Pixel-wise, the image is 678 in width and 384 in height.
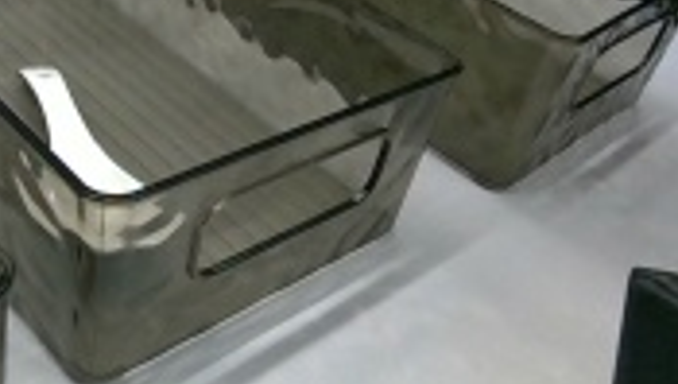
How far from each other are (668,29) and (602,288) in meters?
0.16

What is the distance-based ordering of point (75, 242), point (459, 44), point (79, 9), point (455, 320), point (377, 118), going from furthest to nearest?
point (79, 9) > point (459, 44) > point (455, 320) > point (377, 118) > point (75, 242)

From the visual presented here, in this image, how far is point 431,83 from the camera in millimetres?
283

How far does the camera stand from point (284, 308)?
0.955ft

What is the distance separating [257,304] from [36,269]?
0.08 m

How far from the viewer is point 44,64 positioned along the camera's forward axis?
37.1cm

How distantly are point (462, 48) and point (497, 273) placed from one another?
0.313ft

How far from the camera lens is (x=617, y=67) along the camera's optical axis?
407 mm

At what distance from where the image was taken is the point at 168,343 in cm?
25.8

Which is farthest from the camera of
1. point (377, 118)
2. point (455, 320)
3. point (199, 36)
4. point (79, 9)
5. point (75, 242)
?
point (79, 9)

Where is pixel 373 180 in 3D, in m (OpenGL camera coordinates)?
(0.011, 0.004, -0.300)

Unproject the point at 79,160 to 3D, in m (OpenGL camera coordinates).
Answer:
(-0.096, 0.011, -0.301)

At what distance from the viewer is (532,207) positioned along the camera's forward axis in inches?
14.90

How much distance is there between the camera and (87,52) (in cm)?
38.7

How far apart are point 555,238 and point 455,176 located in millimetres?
51

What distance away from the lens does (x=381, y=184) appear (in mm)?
304

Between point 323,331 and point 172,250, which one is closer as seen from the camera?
point 172,250

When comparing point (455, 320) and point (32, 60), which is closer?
point (455, 320)

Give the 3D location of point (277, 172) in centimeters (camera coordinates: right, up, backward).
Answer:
(-1.9, 0.5, -24.6)

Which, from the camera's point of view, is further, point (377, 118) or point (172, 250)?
point (377, 118)

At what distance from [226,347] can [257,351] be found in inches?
0.41

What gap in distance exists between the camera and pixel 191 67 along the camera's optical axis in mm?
396

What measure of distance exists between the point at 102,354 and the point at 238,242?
0.08 m
